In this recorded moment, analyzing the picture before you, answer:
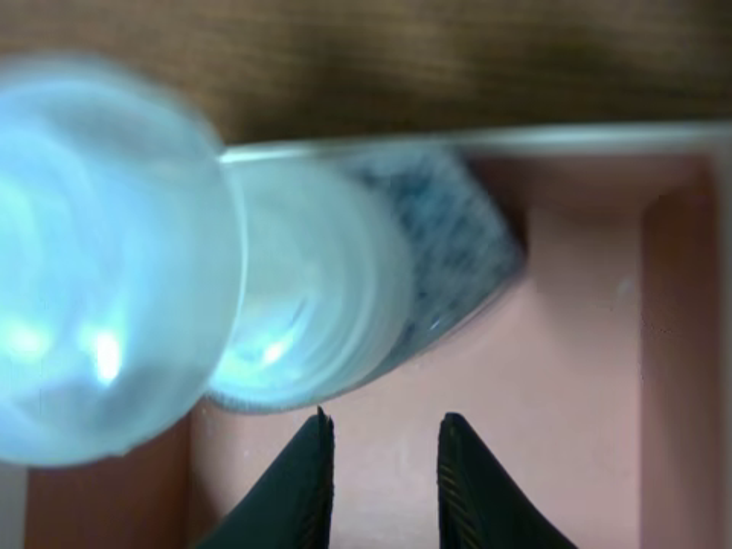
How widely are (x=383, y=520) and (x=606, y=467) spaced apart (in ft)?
0.29

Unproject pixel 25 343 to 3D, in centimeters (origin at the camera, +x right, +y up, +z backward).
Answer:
(-7.3, -1.5, -10.8)

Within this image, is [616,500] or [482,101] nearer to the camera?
[616,500]

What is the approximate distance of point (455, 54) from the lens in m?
0.20

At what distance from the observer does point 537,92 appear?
0.19 meters

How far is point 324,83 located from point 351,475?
168 millimetres

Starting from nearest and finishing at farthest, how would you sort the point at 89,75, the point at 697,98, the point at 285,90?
the point at 697,98, the point at 285,90, the point at 89,75

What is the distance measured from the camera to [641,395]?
0.17 meters

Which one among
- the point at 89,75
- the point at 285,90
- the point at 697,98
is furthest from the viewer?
the point at 89,75

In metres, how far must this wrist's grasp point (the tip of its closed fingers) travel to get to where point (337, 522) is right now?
0.13

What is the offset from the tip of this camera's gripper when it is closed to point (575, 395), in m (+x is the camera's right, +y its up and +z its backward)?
(0.073, -0.010, -0.084)

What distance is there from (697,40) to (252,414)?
0.23 meters

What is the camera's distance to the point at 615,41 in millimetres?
180

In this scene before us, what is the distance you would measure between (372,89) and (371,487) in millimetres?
166

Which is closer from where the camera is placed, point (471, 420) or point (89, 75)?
point (471, 420)

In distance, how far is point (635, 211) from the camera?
0.17m

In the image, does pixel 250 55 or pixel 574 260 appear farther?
pixel 250 55

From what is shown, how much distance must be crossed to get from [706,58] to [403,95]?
0.11 m

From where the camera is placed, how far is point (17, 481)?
5.52 inches

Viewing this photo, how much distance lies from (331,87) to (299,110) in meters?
0.02

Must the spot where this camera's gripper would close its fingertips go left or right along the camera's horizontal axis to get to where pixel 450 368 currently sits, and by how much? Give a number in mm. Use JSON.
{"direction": "right", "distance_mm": 30}

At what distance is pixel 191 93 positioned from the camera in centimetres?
23.9

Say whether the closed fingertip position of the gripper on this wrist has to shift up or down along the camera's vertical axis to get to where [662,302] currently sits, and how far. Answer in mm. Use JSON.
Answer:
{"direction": "up", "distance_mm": 25}

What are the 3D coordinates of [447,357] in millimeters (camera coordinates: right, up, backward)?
(32, -33, -194)

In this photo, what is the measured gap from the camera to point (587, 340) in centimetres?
17.8

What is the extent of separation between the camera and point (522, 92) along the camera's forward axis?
190 millimetres

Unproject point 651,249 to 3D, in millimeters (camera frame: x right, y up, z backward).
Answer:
(101, 9, -171)
